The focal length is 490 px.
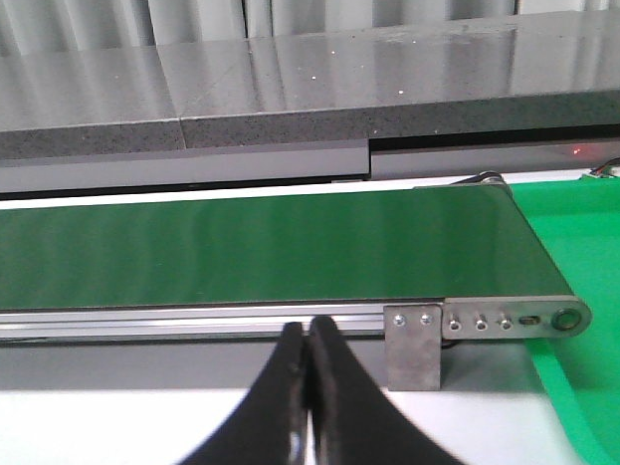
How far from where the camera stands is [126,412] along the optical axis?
322 millimetres

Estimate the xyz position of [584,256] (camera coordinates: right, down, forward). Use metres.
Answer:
(0.231, 0.020, 0.413)

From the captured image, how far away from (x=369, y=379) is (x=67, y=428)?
299mm

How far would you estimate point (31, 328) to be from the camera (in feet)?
1.046

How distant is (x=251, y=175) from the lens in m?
0.611

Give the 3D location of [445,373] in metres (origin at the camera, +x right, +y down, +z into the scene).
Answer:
(0.090, 0.094, 0.326)

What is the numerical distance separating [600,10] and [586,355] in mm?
929

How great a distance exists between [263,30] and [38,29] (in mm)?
523

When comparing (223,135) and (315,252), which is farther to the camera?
(223,135)

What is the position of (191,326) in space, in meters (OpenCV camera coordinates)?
(-0.075, 0.059, 0.310)

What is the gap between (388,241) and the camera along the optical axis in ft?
1.127

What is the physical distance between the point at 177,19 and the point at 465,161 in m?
0.805

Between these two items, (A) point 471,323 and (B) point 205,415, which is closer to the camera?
(A) point 471,323

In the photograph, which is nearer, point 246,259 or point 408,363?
point 408,363

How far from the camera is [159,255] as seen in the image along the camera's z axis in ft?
1.173

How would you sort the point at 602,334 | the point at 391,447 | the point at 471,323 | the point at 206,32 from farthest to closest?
1. the point at 206,32
2. the point at 602,334
3. the point at 471,323
4. the point at 391,447

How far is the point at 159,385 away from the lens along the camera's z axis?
0.339m

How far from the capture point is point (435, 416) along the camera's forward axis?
0.980ft

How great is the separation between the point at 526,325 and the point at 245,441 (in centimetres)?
24.9

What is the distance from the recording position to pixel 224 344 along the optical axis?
0.367 meters

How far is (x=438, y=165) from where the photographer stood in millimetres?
583

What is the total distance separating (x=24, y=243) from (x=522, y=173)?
1.678ft

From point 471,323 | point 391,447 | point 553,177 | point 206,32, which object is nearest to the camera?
point 391,447
